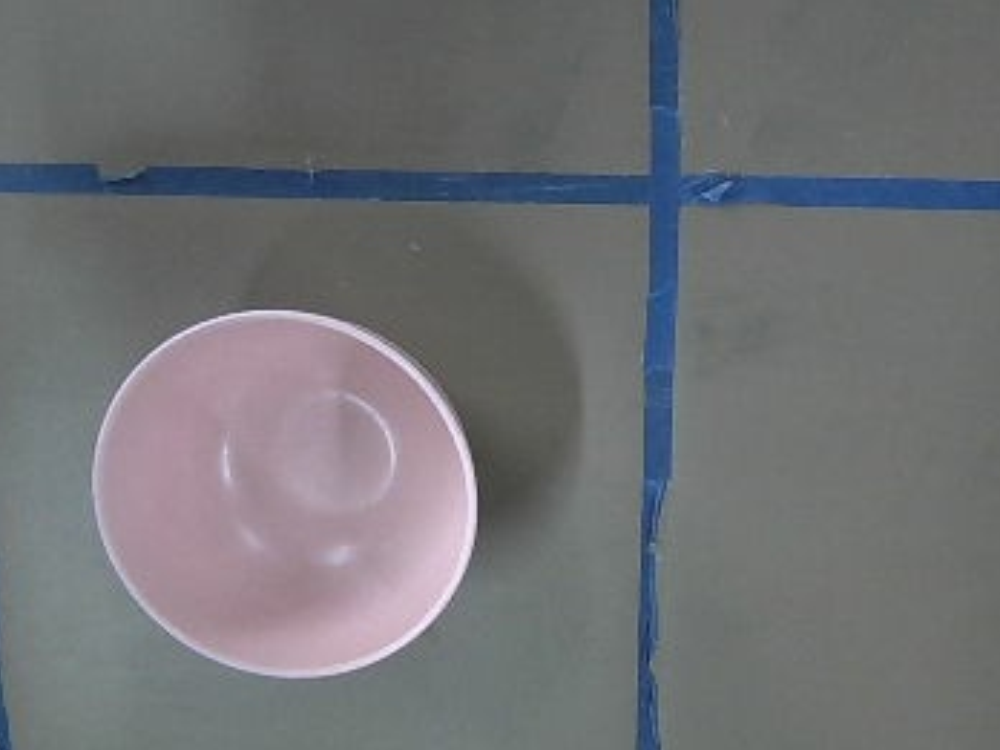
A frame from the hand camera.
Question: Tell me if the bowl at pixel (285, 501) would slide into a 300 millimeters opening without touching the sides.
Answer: yep

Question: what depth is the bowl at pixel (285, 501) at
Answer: 470 millimeters

